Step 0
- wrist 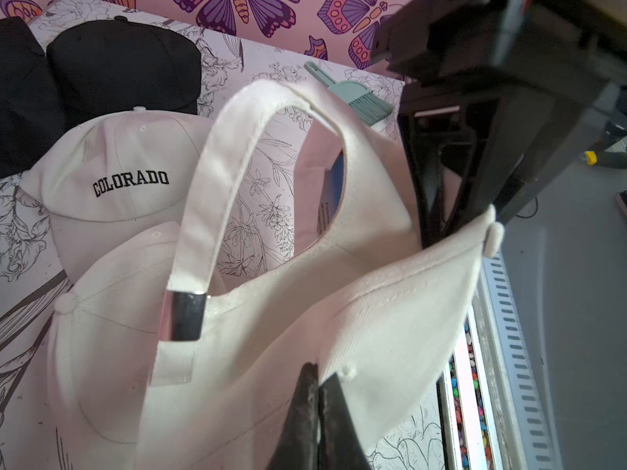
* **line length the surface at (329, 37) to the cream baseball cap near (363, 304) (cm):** 64.0
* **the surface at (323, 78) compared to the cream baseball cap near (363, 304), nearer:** cream baseball cap near (363, 304)
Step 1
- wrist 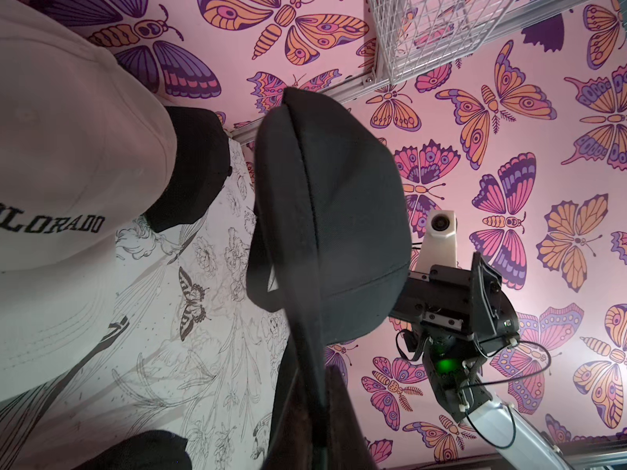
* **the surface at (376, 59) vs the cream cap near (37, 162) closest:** cream cap near (37, 162)
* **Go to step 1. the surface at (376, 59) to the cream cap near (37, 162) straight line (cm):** 63.7
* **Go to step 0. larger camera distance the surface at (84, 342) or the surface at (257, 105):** surface at (84, 342)
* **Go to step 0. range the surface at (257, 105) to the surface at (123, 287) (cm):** 19.0
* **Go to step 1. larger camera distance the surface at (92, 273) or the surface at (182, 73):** surface at (182, 73)
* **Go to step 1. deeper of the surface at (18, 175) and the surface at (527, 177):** surface at (527, 177)
